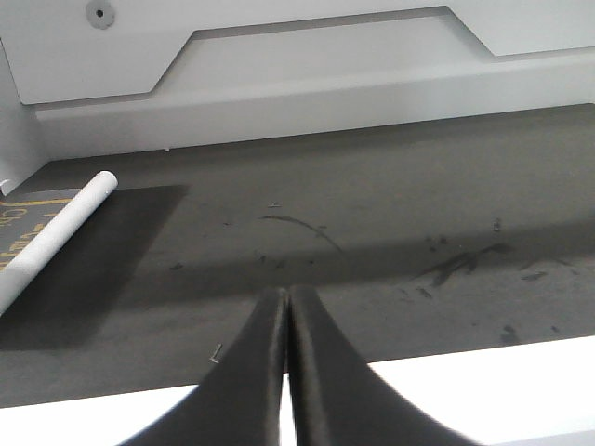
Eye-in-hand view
Next, the distance between pixel (47, 152) and the white rod at (56, 240). Report lengths in millimetres.
506 mm.
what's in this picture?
it's a close view of a dark, marked surface between white panels and a bright white strip, with a white rod-like object on the left and a blurry dark gripper-like part poking in from below.
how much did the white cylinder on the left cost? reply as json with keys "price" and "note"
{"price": null, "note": "can't tell the price from the photo"}
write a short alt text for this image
a dark, smudged flat surface with white edges, a white cylinder at the left and a dark pointed shape at the bottom.
